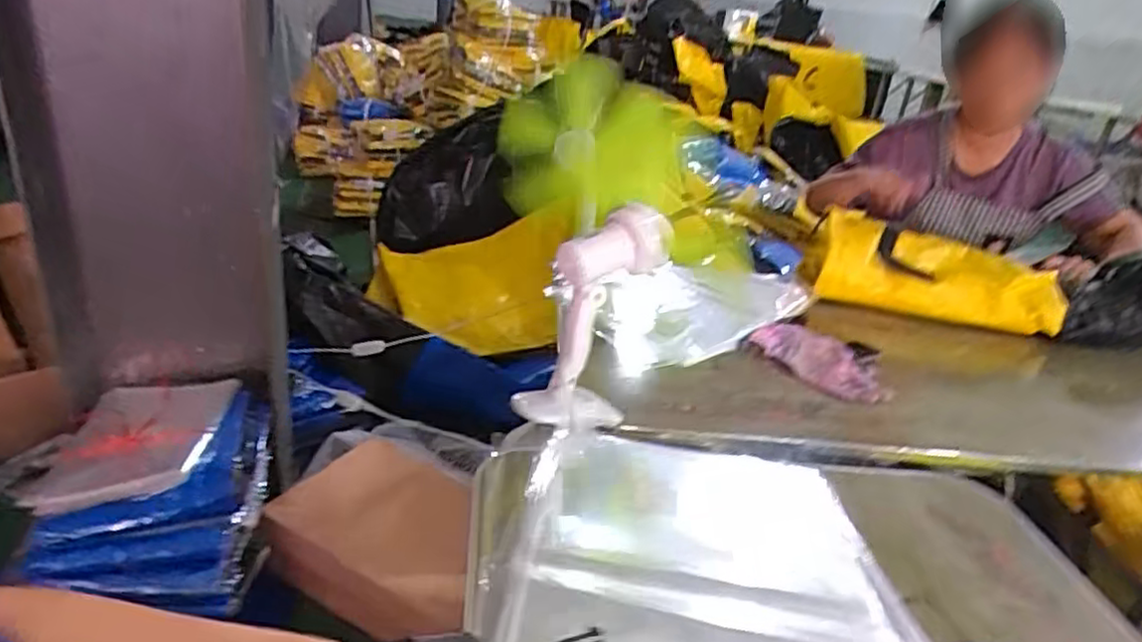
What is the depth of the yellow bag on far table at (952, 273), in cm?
123.3
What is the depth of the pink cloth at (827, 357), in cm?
102.7
